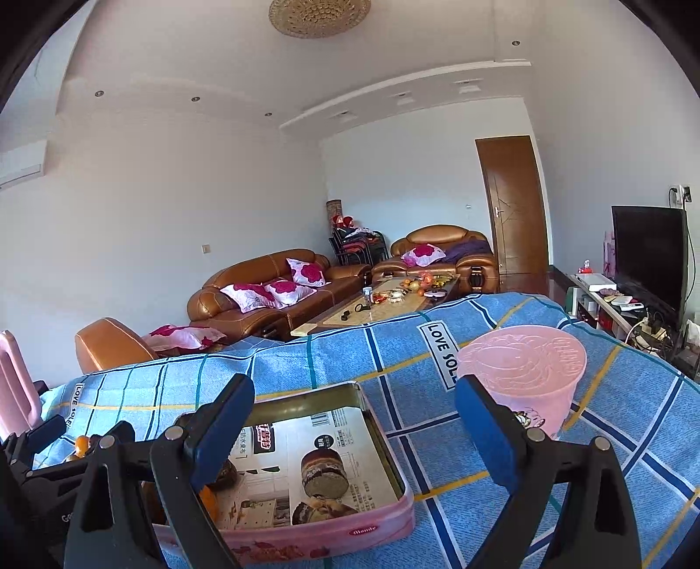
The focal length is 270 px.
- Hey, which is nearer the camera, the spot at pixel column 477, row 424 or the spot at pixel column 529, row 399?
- The spot at pixel column 477, row 424
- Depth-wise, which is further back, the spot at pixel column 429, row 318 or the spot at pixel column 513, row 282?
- The spot at pixel column 513, row 282
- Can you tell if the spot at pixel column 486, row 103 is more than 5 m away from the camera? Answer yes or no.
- No
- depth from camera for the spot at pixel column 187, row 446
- 0.061 m
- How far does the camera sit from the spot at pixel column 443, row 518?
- 0.130 m
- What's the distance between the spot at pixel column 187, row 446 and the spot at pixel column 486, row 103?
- 4.715 m
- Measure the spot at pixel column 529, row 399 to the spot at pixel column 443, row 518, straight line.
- 0.098 m
